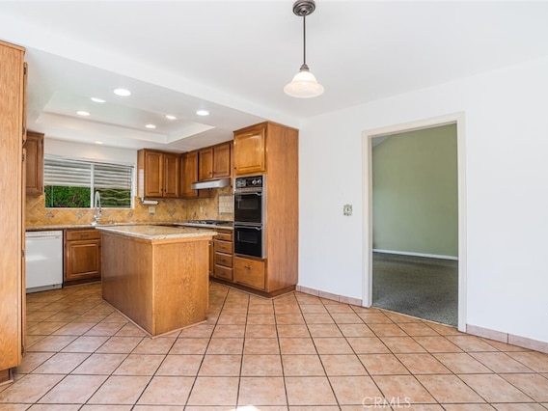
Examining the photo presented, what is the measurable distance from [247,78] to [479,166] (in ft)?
7.64

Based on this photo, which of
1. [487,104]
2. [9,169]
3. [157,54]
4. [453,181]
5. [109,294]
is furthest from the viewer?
[453,181]

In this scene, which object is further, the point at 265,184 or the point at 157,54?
the point at 265,184

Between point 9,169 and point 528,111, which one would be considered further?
point 528,111

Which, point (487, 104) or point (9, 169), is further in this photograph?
point (487, 104)

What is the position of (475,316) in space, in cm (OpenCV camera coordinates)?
(187, 104, 280)

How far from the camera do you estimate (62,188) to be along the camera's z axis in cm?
468

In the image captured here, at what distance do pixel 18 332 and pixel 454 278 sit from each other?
5.77 metres

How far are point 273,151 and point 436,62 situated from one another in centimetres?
196

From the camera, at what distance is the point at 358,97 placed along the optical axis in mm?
3357

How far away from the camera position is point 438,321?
310 cm

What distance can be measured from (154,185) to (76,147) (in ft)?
4.60

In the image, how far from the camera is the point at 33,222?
4.31 m

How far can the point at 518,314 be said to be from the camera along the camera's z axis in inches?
102

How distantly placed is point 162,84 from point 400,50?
6.74ft

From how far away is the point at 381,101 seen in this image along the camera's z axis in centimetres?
342

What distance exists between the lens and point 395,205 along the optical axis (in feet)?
26.1

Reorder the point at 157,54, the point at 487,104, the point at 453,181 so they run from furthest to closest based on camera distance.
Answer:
1. the point at 453,181
2. the point at 487,104
3. the point at 157,54

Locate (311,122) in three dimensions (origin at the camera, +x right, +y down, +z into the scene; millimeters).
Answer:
(506, -1158, 4052)

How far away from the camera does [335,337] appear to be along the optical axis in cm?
268

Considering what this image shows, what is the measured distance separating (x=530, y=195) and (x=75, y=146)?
602 centimetres

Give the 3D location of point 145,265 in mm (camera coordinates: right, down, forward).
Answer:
(-1204, 561, 2648)

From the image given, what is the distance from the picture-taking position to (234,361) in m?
2.20
